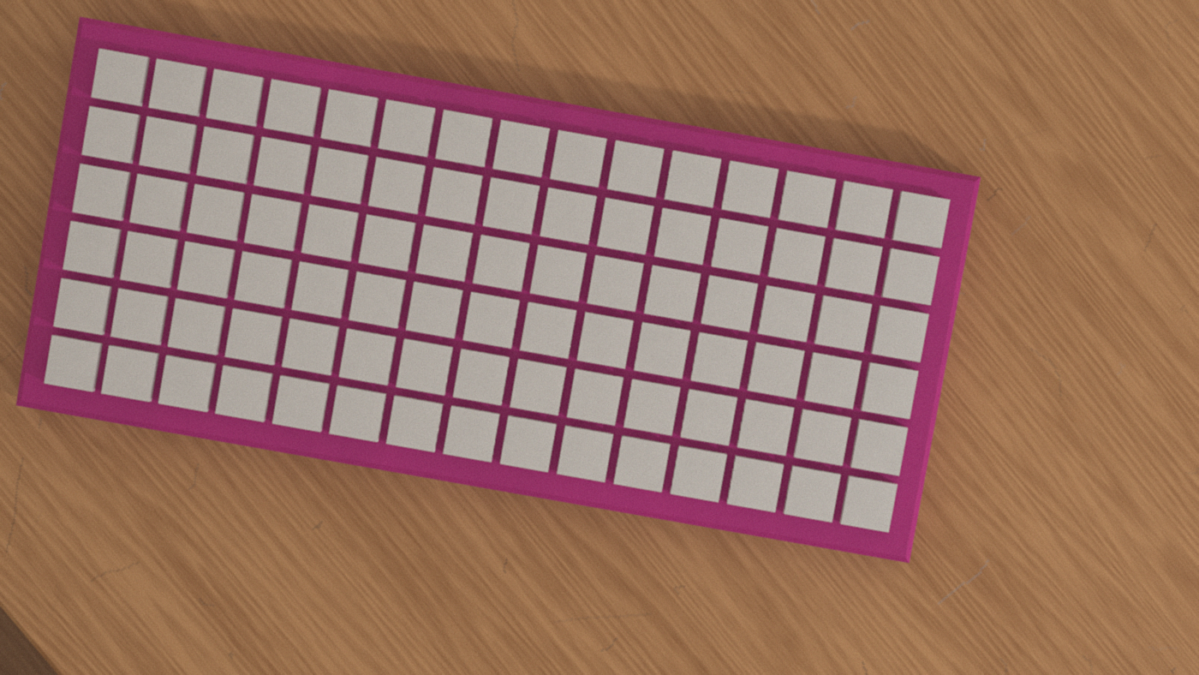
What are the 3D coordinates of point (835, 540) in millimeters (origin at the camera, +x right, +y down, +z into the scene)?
(78, 67, 597)

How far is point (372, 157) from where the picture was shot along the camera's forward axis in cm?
59.1

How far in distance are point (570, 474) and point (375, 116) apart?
0.438ft

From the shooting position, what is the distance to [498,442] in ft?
1.953

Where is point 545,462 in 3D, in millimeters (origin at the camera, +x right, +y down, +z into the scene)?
(-18, 41, 593)

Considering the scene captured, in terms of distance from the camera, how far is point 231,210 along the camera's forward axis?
58.9cm

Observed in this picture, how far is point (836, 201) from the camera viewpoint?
592 mm

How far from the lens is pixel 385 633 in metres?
0.612

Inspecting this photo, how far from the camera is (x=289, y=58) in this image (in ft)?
1.937

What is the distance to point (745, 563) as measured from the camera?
0.611m

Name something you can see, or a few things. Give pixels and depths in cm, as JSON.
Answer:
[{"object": "keyboard", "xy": [496, 289], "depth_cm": 59.3}]

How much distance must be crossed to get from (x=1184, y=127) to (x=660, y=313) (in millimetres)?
188

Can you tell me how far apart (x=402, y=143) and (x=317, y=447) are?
10.4cm

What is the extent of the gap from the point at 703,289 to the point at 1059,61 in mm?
143

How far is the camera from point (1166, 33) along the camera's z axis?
604mm
